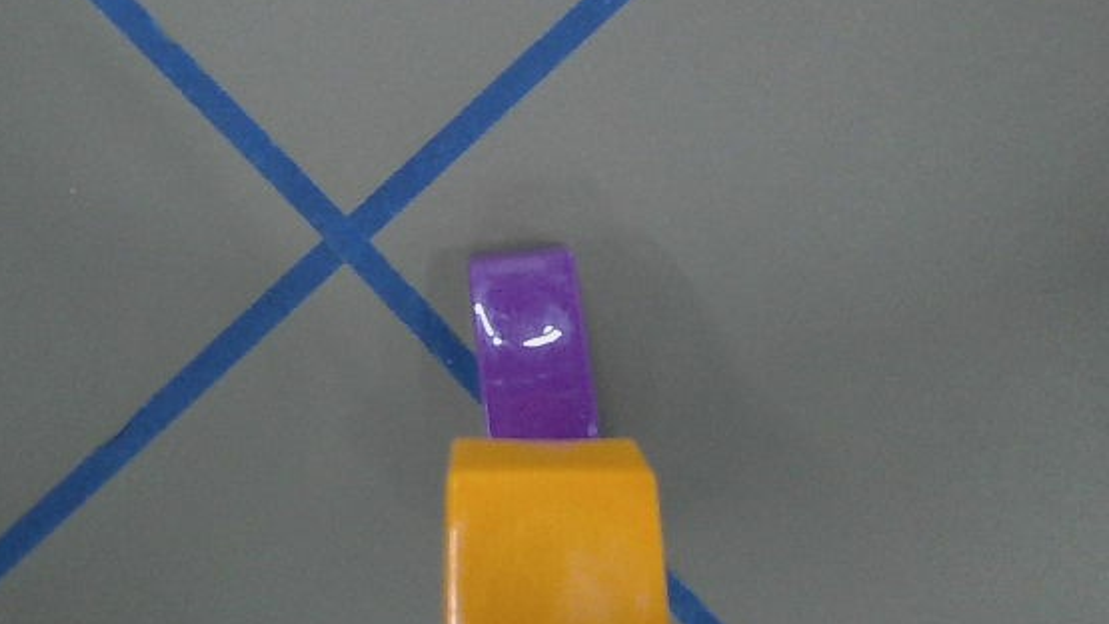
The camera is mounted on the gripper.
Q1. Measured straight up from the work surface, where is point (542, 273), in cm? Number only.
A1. 2.2

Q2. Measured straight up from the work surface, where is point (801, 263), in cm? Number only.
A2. 0.0

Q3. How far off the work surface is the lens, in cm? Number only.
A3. 28.2

